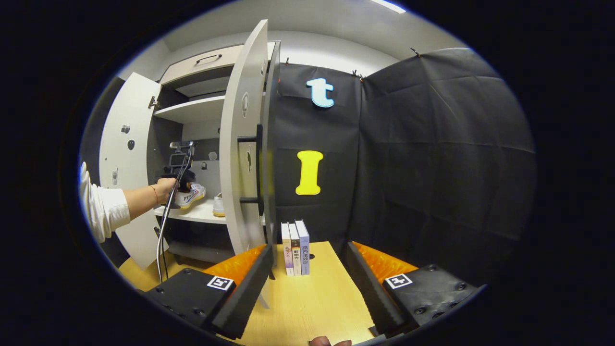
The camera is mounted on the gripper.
Prompt: How far is the cabinet @ column 192, row 110 located from pixel column 384, row 209 (metres)? Number only.
Response: 1.134

Prompt: Need depth of pixel column 350, row 63 from the camera. (in metres) Number only.
Response: 0.956

Prompt: Find the depth of the cabinet @ column 192, row 110. (in metres) Number only.
Response: 0.426

Prompt: How far from pixel column 402, row 90 is pixel column 228, row 206 (metres)? Number only.
Response: 0.994

